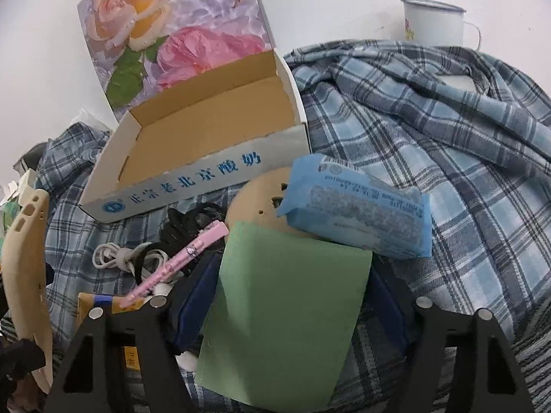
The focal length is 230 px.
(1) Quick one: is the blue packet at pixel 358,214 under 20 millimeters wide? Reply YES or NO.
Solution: NO
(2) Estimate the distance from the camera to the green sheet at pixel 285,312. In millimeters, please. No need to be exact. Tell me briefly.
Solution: Looks like 97 millimeters.
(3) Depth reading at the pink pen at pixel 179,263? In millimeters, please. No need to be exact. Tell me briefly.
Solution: It's 121 millimeters away.
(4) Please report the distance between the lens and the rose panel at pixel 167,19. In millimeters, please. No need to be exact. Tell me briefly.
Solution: The depth is 228 millimeters.
